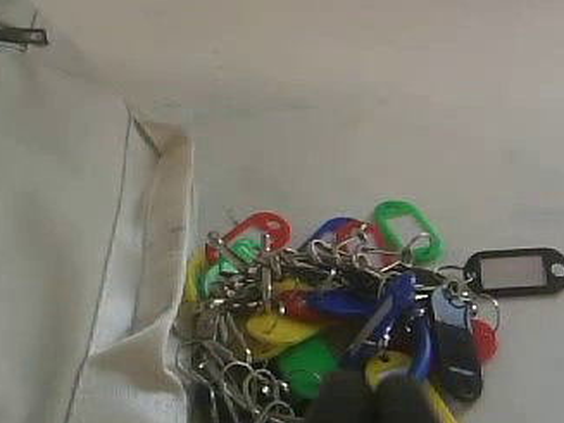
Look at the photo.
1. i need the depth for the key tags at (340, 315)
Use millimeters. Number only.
342
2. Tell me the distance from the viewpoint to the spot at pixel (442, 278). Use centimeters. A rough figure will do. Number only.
37
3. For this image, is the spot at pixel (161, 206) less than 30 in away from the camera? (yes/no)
Yes
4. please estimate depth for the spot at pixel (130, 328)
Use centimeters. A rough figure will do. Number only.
31
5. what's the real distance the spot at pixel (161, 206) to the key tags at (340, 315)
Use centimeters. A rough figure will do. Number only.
9
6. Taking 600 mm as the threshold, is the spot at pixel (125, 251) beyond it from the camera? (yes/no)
No
